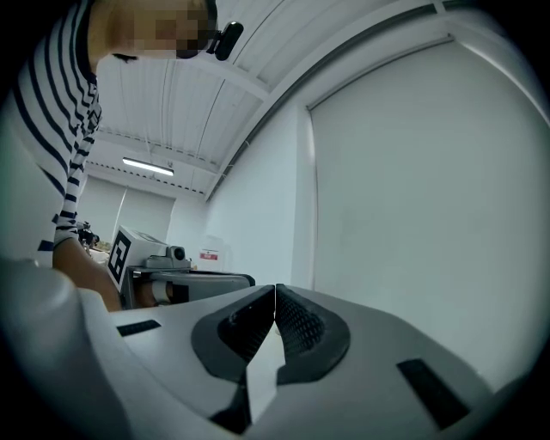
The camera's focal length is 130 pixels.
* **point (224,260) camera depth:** 132.0 centimeters.
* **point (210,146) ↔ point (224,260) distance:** 191.4 centimeters.
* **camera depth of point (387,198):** 44.3 centimeters.
